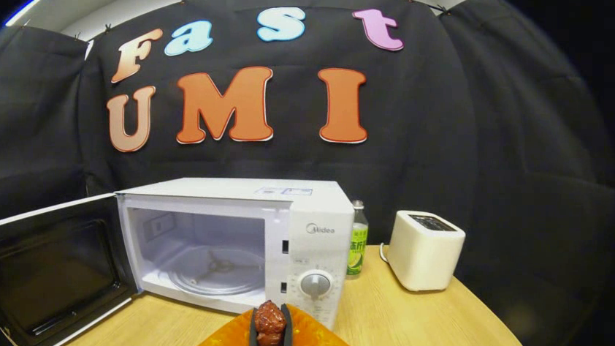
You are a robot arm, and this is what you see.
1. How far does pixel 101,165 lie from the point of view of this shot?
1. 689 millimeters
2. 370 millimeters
1
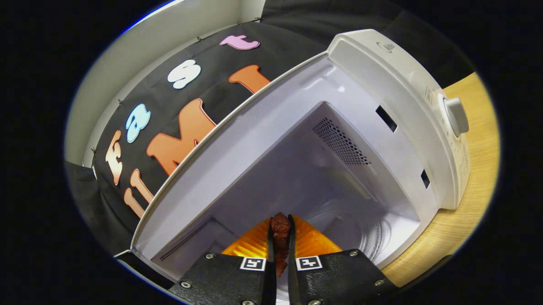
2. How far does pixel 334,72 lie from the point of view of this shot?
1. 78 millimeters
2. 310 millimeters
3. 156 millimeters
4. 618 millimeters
1
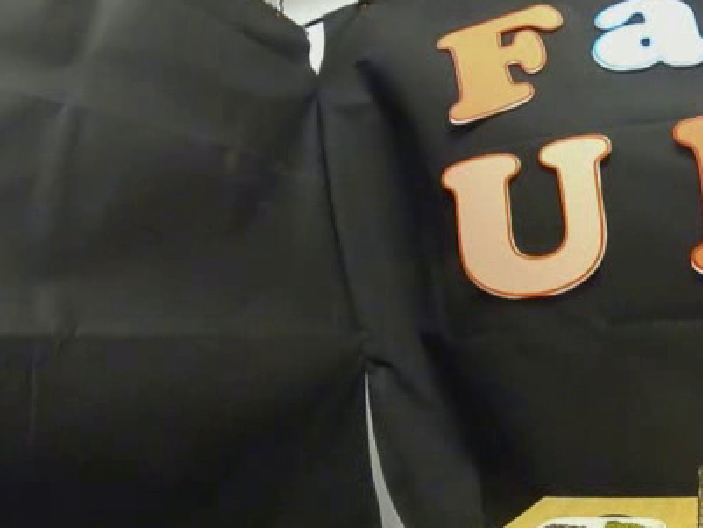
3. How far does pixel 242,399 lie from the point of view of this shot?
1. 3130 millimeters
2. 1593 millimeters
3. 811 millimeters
3
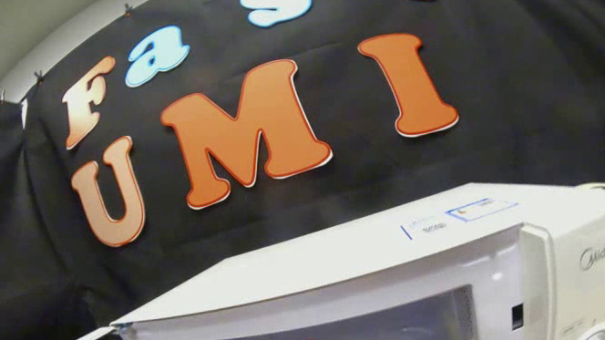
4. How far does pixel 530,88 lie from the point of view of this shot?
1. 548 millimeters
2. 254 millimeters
1
